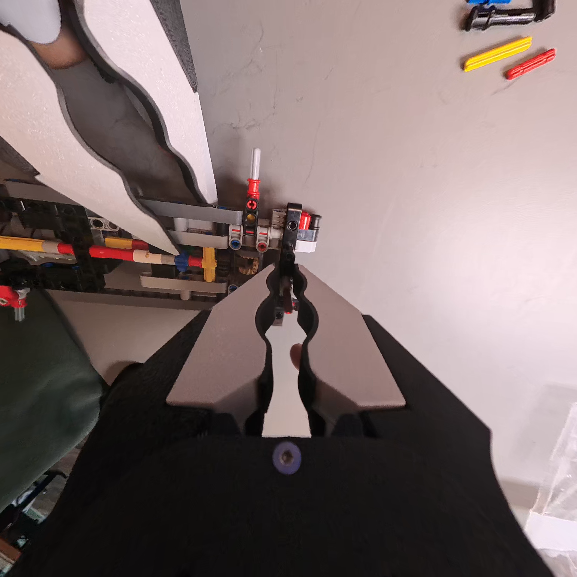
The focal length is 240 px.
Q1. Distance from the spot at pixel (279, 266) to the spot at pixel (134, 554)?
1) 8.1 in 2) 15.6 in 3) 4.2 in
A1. 3

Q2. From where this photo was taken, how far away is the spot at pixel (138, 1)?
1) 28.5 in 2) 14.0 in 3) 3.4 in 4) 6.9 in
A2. 3

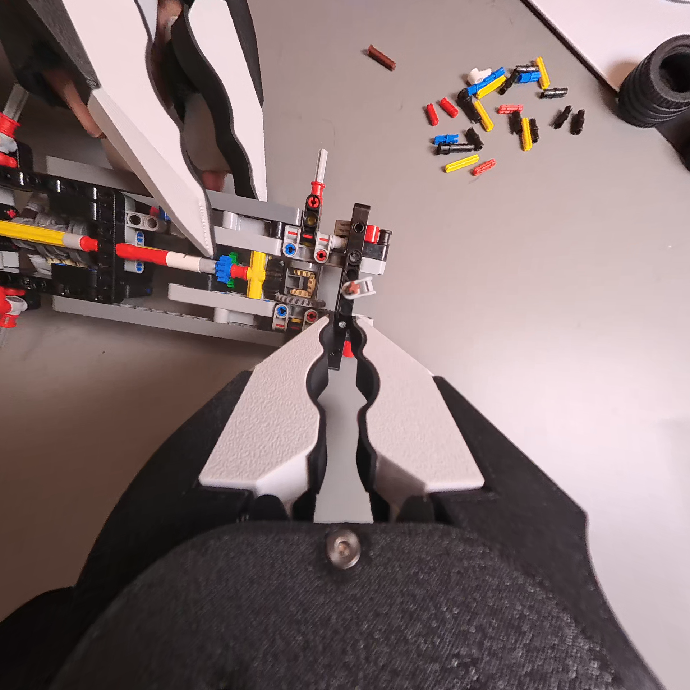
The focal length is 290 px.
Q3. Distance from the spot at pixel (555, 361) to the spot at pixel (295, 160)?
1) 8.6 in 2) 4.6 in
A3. 1

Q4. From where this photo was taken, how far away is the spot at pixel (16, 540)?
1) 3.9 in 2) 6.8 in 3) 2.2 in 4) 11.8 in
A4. 2

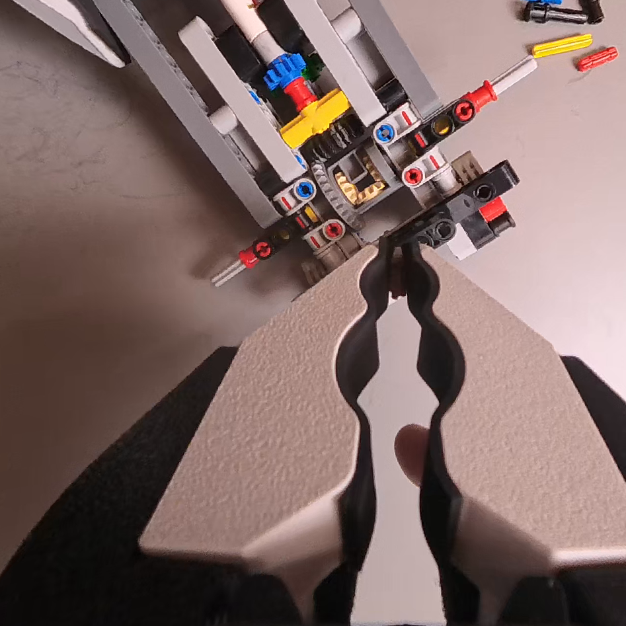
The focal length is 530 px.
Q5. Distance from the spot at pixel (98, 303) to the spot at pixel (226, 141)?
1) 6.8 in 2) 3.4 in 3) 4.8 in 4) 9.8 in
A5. 2

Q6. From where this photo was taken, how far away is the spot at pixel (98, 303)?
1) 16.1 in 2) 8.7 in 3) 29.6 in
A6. 2

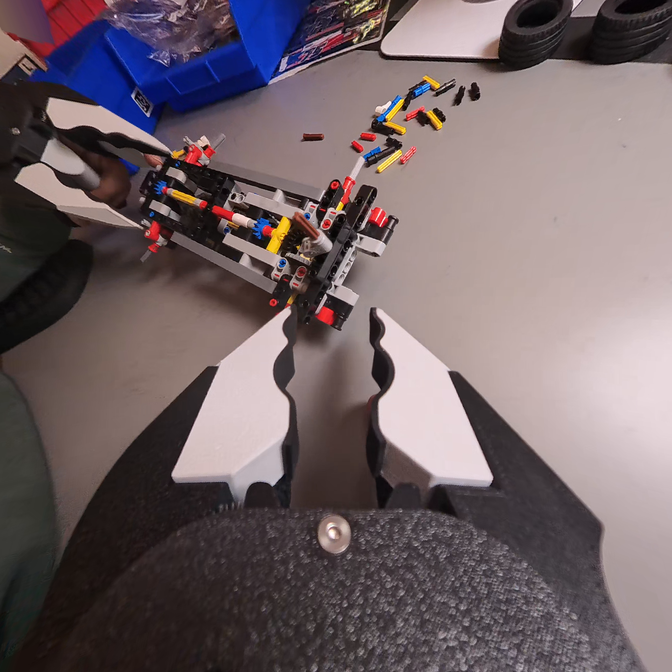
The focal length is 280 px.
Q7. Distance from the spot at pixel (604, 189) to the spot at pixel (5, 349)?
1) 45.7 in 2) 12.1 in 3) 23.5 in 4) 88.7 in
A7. 3

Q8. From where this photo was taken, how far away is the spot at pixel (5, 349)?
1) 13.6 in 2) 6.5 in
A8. 1

